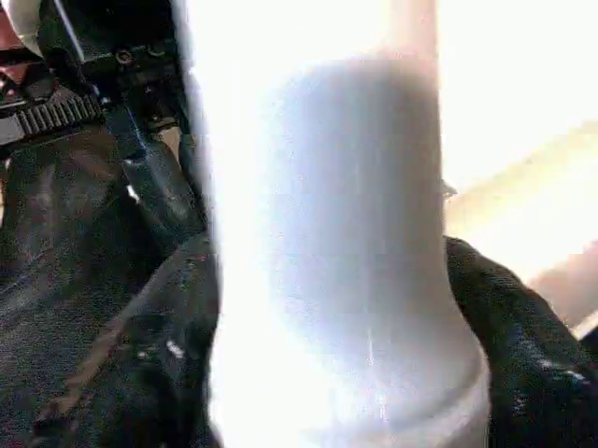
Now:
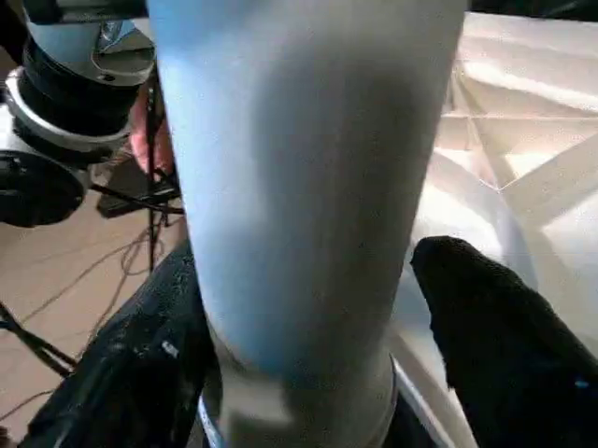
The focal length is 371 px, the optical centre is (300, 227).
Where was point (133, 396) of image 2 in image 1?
on the gripper
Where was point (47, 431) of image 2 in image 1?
on the gripper
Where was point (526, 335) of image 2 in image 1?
on the gripper
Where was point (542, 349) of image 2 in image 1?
on the gripper
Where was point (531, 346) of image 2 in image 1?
on the gripper
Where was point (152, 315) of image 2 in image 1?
on the gripper
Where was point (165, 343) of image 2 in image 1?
on the gripper
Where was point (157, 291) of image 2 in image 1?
on the gripper
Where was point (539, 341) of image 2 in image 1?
on the gripper
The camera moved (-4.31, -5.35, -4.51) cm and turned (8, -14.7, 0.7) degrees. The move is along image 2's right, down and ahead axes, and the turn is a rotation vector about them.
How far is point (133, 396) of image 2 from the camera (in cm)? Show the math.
In image 1: it moves with the camera, so can't triangulate
Depth ≈ 5.6 cm
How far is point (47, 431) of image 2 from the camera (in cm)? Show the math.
In image 1: it moves with the camera, so can't triangulate
Depth ≈ 4.9 cm
